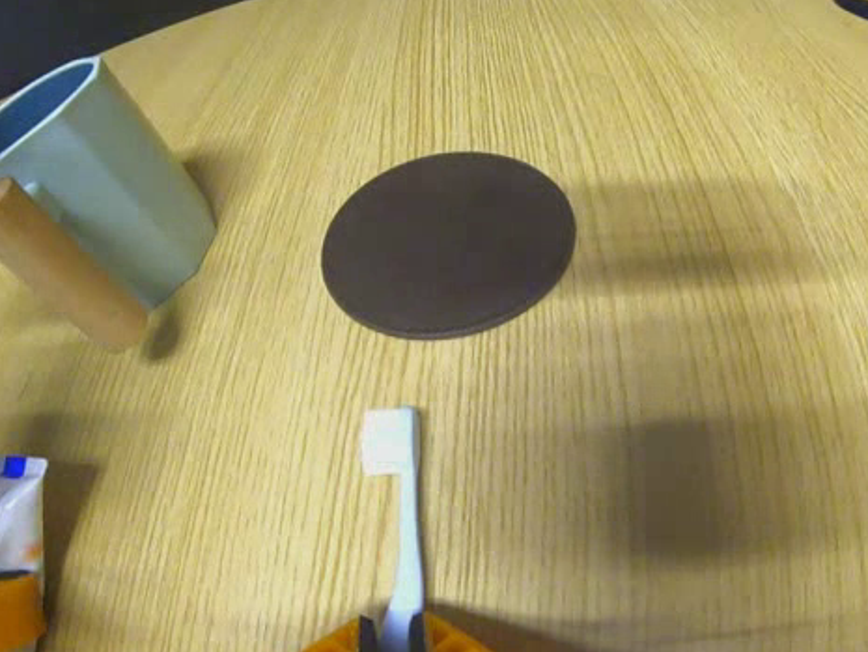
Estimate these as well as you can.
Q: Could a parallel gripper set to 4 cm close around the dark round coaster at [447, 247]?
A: nope
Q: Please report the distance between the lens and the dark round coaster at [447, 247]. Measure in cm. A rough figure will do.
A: Somewhere near 20 cm.
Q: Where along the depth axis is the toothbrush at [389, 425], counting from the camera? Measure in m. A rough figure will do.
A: 0.17 m or so.
